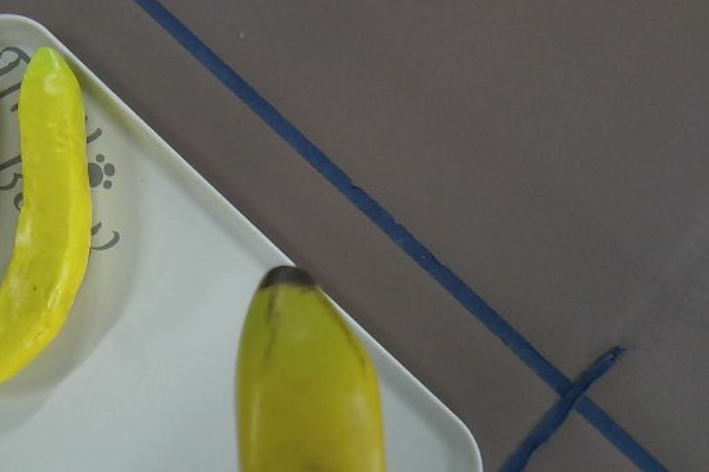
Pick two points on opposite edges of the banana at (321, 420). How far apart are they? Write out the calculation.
True size ≈ 3.1 cm
Edge pixels: (237, 425), (380, 417)
Apparent size = √((380 - 237)² + (425 - 417)²) = 143 px
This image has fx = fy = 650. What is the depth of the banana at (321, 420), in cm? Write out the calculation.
Depth = focal length · true size / apparent size = 650 · 3.1 / 143 = 14.1 cm
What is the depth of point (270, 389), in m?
0.136
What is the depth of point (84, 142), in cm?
35.4
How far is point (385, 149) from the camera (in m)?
0.373
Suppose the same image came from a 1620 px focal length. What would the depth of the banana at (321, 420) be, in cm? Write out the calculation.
Depth = focal length · true size / apparent size = 1620 · 3.1 / 143 = 35.1 cm
